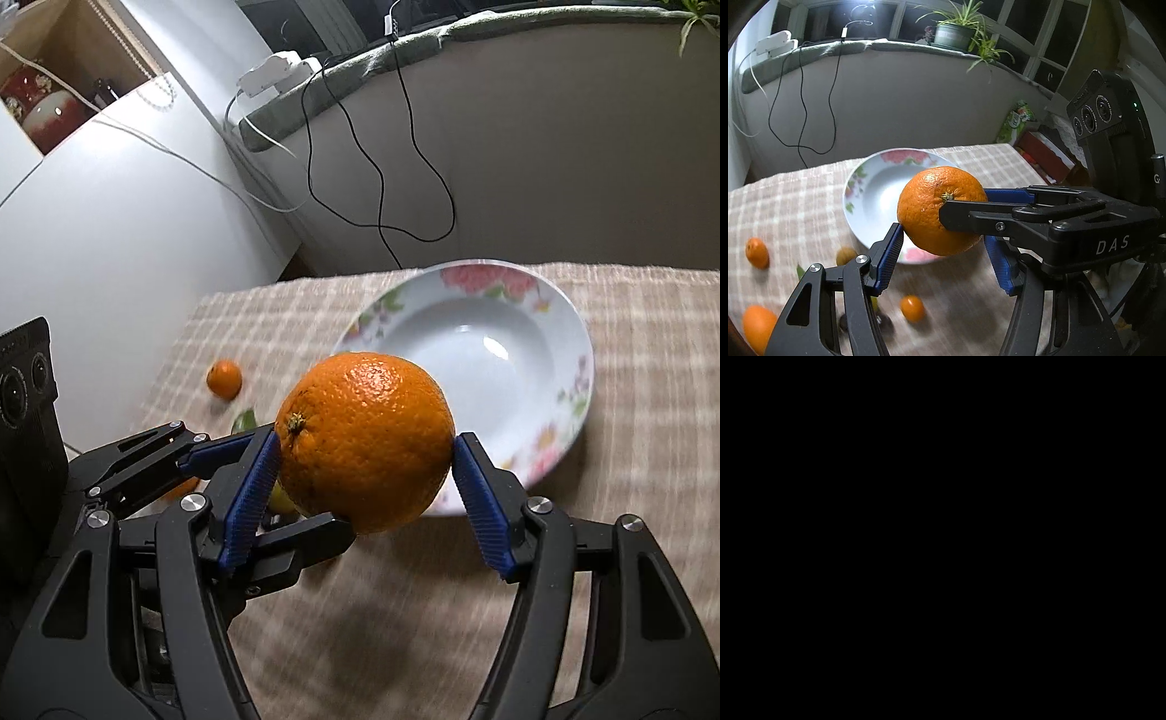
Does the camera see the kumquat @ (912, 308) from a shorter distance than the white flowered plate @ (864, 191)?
Yes
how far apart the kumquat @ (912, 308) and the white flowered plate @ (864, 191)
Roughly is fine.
Roughly 0.15 metres in a straight line.
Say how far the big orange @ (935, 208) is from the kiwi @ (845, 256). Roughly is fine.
approx 0.12 metres
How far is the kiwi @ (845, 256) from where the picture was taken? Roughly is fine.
It's 0.14 metres away.
